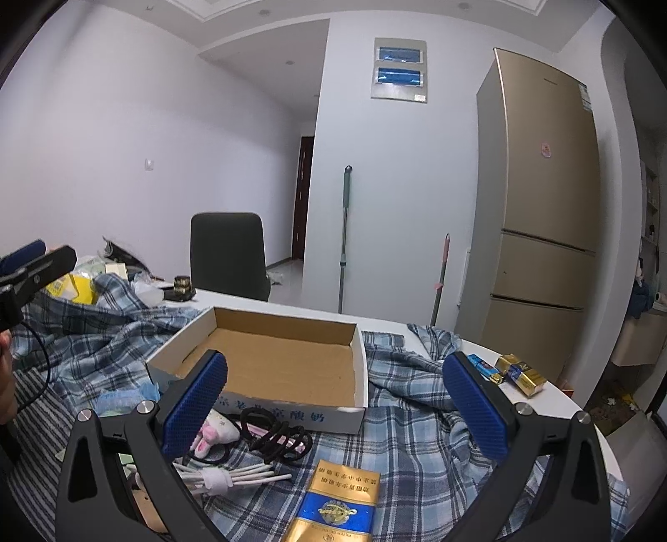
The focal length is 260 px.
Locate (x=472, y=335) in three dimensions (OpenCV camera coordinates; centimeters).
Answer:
(62.6, 25.6, 100.5)

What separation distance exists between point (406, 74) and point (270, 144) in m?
2.475

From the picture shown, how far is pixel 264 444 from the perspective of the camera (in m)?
0.181

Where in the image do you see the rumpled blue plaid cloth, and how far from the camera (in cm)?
[417, 438], 21.5 cm

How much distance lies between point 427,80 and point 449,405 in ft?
5.310

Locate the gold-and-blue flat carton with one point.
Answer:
(338, 504)

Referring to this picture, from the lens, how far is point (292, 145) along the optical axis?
374.0 cm

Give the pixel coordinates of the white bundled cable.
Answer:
(234, 475)

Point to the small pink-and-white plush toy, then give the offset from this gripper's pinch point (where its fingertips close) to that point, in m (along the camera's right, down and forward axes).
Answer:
(214, 432), offset (-0.103, 0.097, 0.047)

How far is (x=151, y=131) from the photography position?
1.346m

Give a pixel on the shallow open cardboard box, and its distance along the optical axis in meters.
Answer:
(274, 366), 0.322 meters

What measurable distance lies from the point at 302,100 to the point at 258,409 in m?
3.785

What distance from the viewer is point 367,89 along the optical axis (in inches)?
47.49

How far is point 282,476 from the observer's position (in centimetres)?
15.8

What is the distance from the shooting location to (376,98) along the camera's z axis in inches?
47.63

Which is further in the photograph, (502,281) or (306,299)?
(306,299)

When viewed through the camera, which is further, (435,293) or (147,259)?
(147,259)

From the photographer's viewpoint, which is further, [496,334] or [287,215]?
[287,215]

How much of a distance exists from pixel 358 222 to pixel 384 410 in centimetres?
125.2

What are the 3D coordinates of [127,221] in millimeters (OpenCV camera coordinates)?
(-1481, -411, 1380)

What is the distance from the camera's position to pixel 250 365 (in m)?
0.317

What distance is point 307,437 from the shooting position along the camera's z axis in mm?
196

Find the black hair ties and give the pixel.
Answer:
[277, 438]
